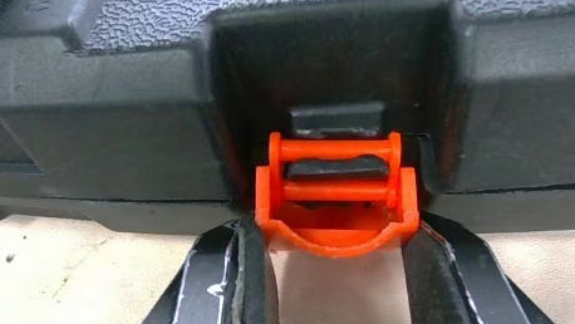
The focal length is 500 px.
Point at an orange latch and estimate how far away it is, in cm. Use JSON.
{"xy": [348, 219], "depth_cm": 9.3}
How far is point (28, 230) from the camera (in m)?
0.121
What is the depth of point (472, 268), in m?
0.072
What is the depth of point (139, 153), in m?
0.078
